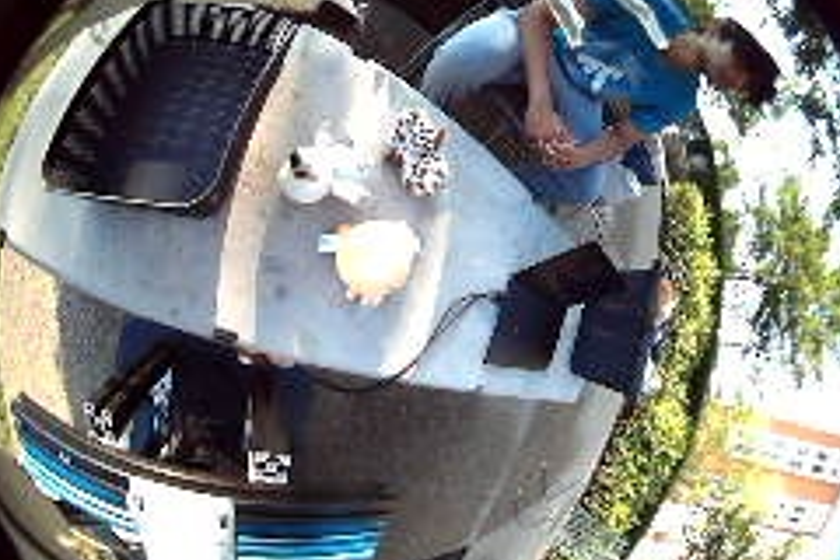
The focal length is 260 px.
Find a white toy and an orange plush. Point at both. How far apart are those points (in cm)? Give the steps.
White toy: at (313, 173), depth ≈ 32.5 cm
Orange plush: at (372, 260), depth ≈ 37.5 cm
Difference in the image plane ≈ 14.4 cm
Depth difference = 37.5 - 32.5 = 5.0 cm
Total distance = sqrt(difference in the image plane^2 + depth difference^2) = sqrt(14.4^2 + 5.0^2) = 15.2 cm
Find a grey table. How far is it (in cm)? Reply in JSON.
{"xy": [495, 246], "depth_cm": 64.9}
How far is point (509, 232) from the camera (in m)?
0.677
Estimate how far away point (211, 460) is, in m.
0.370
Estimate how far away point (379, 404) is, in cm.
106.6
